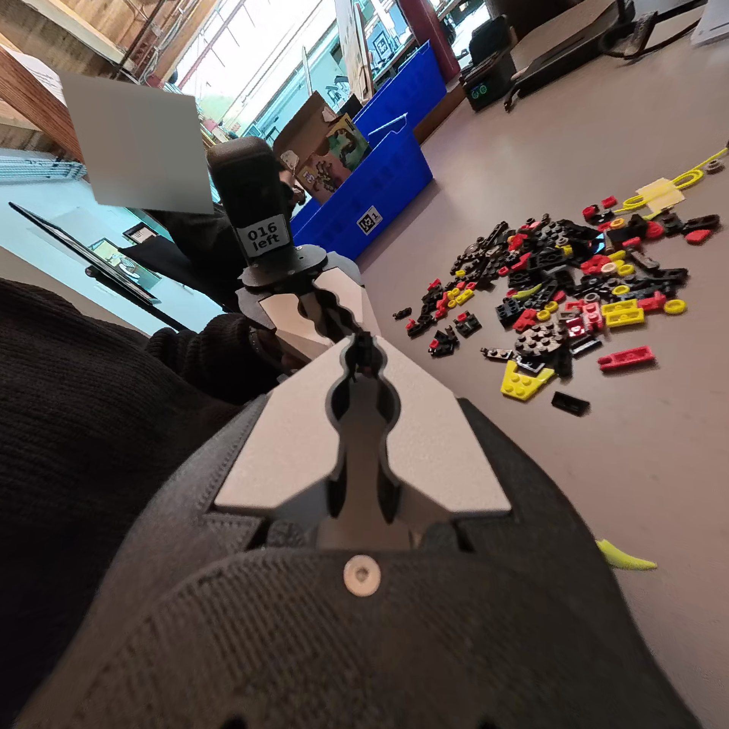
camera range to the spot at pixel x=246, y=392: 37.2 cm
camera range to the spot at pixel x=696, y=252: 17.2 cm
camera range to the spot at pixel x=190, y=243: 103.6 cm
